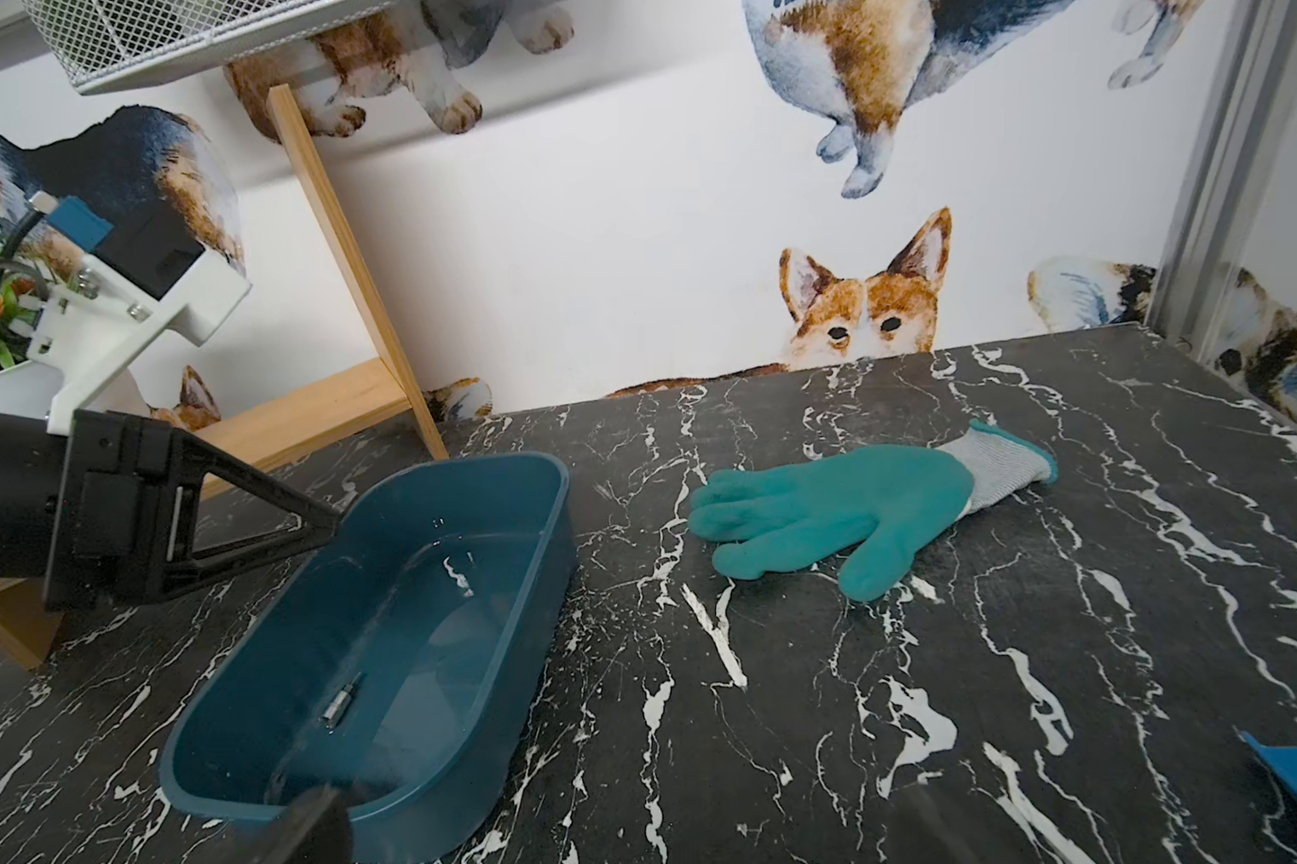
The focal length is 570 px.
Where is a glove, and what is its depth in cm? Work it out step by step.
Location: (880, 497)
Edge pixels: (715, 551), (1009, 494)
Size in pixels = √((1009 - 715)² + (551 - 494)²) = 299 px
Real size ≈ 18.8 cm
Distance from the camera = focal length · real size / size in pixels = 570 · 18.8 / 299 = 35.8 cm
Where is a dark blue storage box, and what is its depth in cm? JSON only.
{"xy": [420, 607], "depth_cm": 40.8}
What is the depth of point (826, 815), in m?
0.247
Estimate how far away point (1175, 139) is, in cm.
44.6
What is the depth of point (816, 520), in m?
0.364
